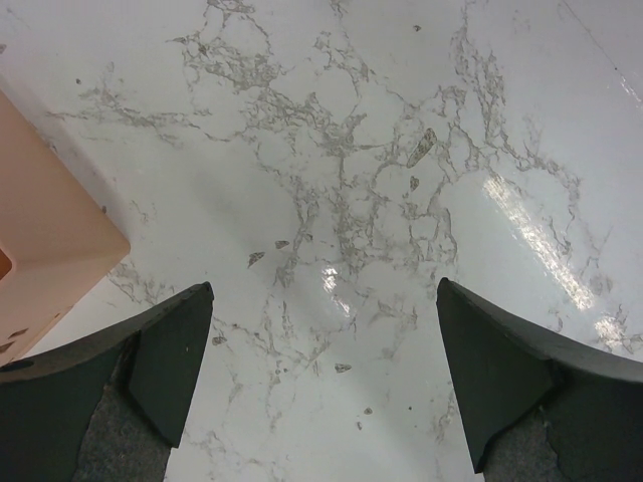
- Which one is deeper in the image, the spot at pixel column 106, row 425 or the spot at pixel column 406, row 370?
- the spot at pixel column 406, row 370
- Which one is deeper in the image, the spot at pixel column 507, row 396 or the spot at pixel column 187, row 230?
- the spot at pixel column 187, row 230
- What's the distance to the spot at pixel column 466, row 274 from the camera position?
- 243mm
